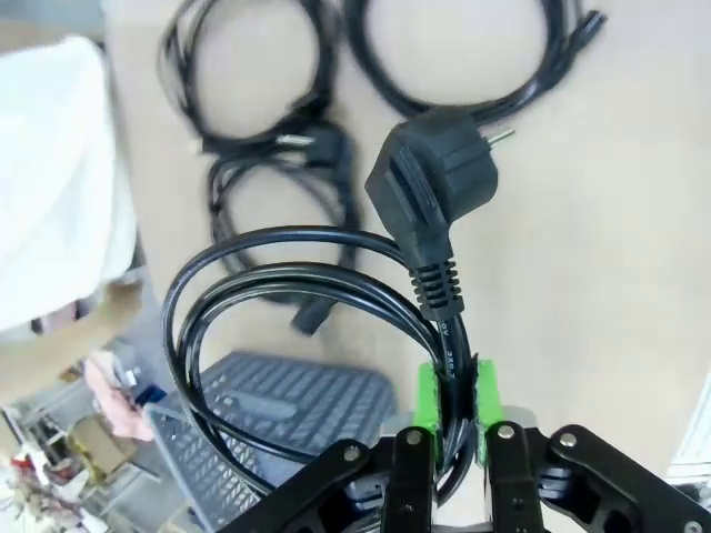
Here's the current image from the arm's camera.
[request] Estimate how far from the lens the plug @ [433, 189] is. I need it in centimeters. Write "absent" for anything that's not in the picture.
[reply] 11.2 centimeters
